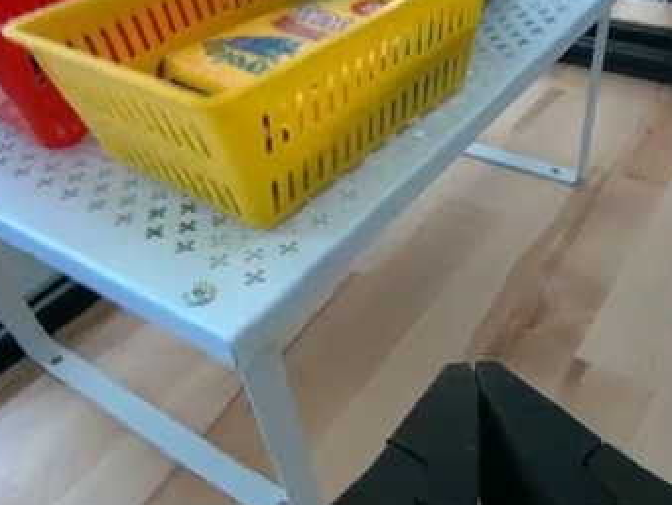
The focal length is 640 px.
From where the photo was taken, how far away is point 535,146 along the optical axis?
48.1 centimetres

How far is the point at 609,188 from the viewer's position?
430 mm

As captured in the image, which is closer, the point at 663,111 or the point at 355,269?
the point at 355,269

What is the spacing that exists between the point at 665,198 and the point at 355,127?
0.938 feet

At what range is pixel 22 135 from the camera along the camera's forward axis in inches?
11.59

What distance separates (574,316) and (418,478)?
1.022 ft

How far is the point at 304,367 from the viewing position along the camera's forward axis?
351mm

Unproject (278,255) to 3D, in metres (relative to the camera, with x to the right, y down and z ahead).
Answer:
(-0.018, 0.001, 0.211)

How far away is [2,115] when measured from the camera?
0.280 meters

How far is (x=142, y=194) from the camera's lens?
24.8 centimetres

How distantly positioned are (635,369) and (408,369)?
0.390ft

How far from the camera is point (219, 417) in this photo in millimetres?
335

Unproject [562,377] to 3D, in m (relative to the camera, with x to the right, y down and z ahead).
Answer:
(0.118, 0.065, 0.318)

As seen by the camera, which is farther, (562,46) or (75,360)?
(75,360)

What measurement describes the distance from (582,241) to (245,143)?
0.273m

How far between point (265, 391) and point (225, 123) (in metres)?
0.083

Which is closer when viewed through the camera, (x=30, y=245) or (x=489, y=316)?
(x=30, y=245)

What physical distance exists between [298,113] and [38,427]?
0.798 feet

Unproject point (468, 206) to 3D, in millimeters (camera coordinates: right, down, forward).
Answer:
(93, -32, 439)

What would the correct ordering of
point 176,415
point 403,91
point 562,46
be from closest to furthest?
point 403,91 < point 562,46 < point 176,415

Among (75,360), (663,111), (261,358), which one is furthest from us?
(663,111)

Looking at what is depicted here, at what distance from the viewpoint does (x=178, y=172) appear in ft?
0.750

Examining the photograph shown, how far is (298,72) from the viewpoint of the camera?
19.5cm
